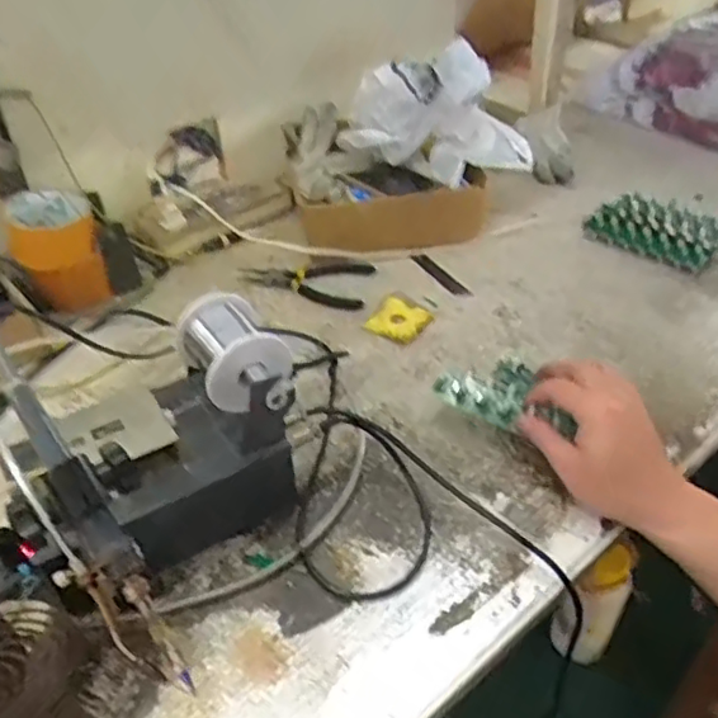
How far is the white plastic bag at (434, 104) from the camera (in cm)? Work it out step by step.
Edge pixels: (337, 142), (528, 142)
Actual size ≈ 22.3 cm
Size in pixels = 528 - 337 = 191 px
Focal length ≈ 710 px
Depth = focal length · actual size / size in pixels = 710 · 22.3 / 191 = 82.9 cm
